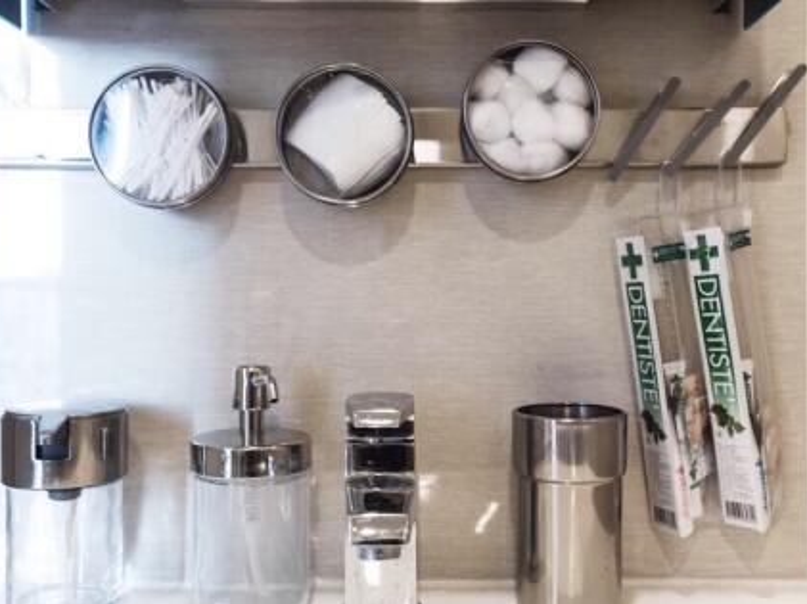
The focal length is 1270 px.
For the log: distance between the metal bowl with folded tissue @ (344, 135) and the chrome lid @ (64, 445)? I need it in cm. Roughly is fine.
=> 26
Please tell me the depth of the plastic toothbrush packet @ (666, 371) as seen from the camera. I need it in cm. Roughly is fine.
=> 84
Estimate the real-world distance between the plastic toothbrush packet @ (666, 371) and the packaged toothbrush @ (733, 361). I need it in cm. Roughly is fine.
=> 4
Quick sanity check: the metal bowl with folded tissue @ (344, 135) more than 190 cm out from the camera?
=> No.
